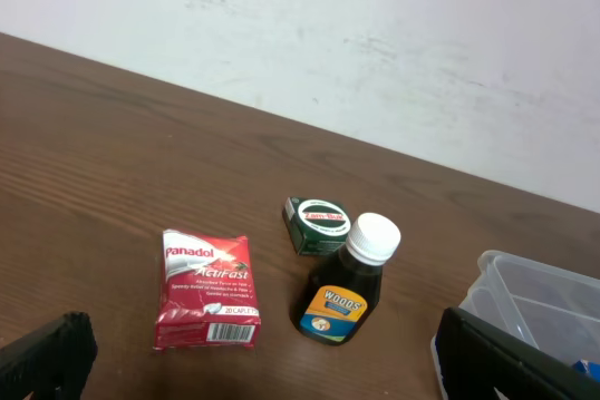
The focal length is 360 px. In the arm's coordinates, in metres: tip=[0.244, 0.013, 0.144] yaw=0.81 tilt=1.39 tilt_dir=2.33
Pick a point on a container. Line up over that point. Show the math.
Container: pixel (545, 303)
Where the gripper would land: below the image
Offset right in the image ≈ 0.243 m
Offset up in the image ≈ 0.111 m
Image right, in the arm's axes = (cos(yaw), sin(yaw)) = (cos(0.81), sin(0.81)) = (0.689, 0.724)
Image up, in the arm's axes = (-sin(yaw), cos(yaw)) = (-0.724, 0.689)
Move = offset right × image right + offset up × image up = 0.243 × (0.689, 0.724) + 0.111 × (-0.724, 0.689) = (0.087, 0.252) m
Target = tip + move = (0.244, 0.013) + (0.087, 0.252) = (0.331, 0.265) m
Length of the move = √(0.087² + 0.252²) = 0.267 m
Lined up before the move (within 0.02 m)? 0.267 ≥ 0.02, so no
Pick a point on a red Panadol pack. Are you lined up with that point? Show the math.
Red Panadol pack: pixel (207, 316)
Where the gripper would land: below the image
Offset right in the image ≈ 0.001 m
Offset up in the image ≈ 0.089 m
Image right, in the arm's axes = (cos(yaw), sin(yaw)) = (cos(0.81), sin(0.81)) = (0.689, 0.724)
Image up, in the arm's axes = (-sin(yaw), cos(yaw)) = (-0.724, 0.689)
Move = offset right × image right + offset up × image up = 0.001 × (0.689, 0.724) + 0.089 × (-0.724, 0.689) = (-0.064, 0.062) m
Target = tip + move = (0.244, 0.013) + (-0.064, 0.062) = (0.180, 0.075) m
Length of the move = √((-0.064)² + 0.062²) = 0.089 m
Lined up (within 0.02 m)? 0.089 ≥ 0.02, so no
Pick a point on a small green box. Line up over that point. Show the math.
Small green box: pixel (317, 220)
Where the gripper would land: below the image
Offset right in the image ≈ 0.097 m
Offset up in the image ≈ 0.223 m
Image right, in the arm's axes = (cos(yaw), sin(yaw)) = (cos(0.81), sin(0.81)) = (0.689, 0.724)
Image up, in the arm's axes = (-sin(yaw), cos(yaw)) = (-0.724, 0.689)
Move = offset right × image right + offset up × image up = 0.097 × (0.689, 0.724) + 0.223 × (-0.724, 0.689) = (-0.095, 0.224) m
Target = tip + move = (0.244, 0.013) + (-0.095, 0.224) = (0.149, 0.237) m
Length of the move = √((-0.095)² + 0.224²) = 0.243 m
Lined up before the move (within 0.02 m)? 0.243 ≥ 0.02, so no
